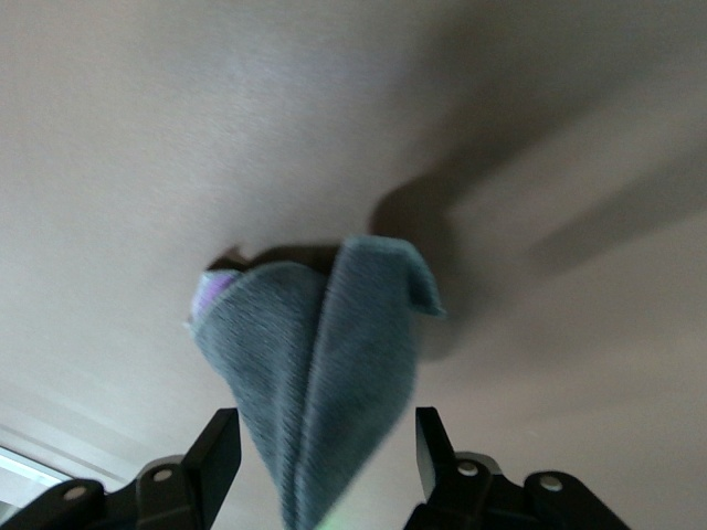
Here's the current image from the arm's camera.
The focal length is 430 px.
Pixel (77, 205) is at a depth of 21.8 cm.
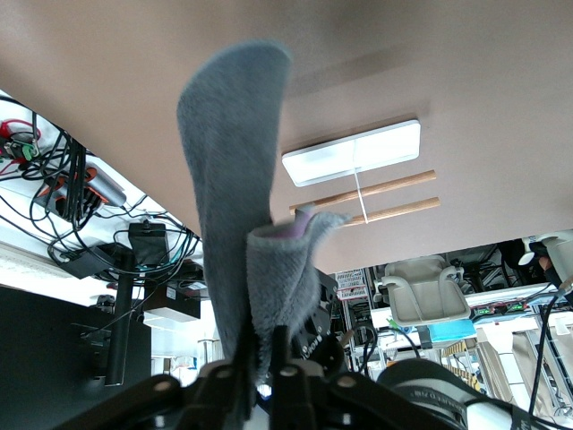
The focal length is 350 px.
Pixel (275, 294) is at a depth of 14.5 cm.
